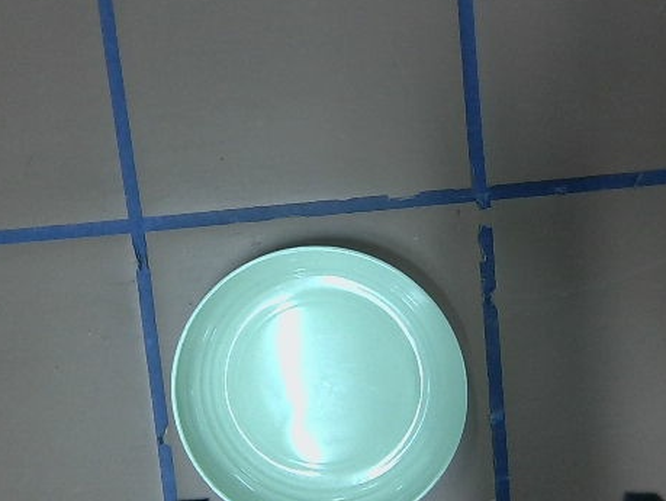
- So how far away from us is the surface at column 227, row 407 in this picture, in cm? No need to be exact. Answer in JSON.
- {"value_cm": 49}
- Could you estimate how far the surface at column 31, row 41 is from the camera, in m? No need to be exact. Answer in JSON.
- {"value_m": 0.48}
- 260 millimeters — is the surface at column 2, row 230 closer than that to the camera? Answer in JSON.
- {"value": false}
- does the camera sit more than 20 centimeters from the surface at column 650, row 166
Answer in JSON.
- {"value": true}
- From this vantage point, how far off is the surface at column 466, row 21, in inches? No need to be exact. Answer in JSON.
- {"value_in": 18}
